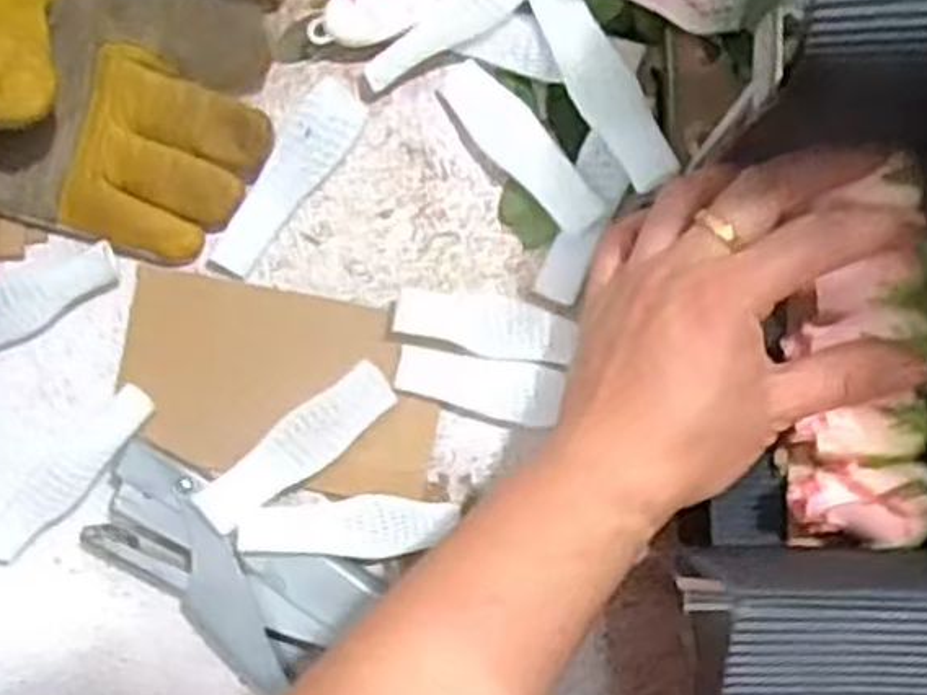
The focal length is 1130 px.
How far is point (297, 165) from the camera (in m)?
0.469
